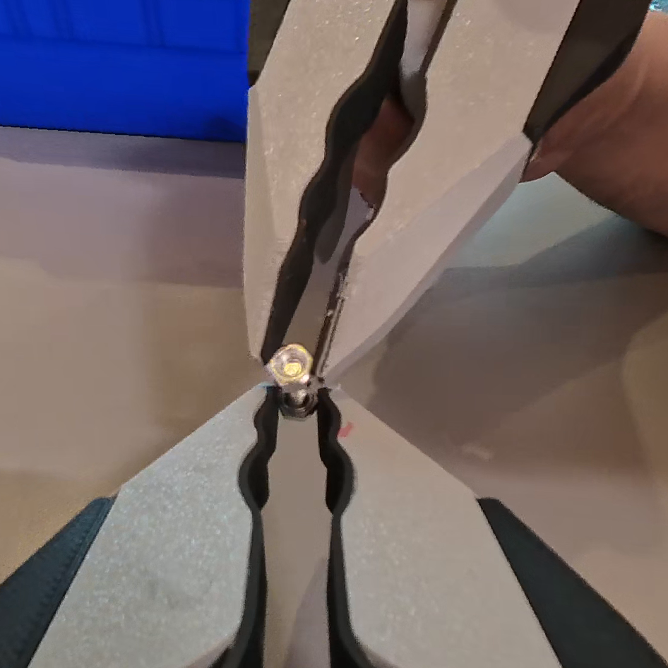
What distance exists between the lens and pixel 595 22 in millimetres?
138

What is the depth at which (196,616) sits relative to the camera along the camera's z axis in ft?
0.222

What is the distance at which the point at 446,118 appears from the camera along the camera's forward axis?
0.133m

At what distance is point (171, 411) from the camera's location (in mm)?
222

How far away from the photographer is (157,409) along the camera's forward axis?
222 mm

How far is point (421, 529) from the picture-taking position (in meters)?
0.085

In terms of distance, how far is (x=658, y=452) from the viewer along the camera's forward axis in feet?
0.763

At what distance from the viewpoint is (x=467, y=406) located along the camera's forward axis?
24.0 cm

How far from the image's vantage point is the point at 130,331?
0.251m
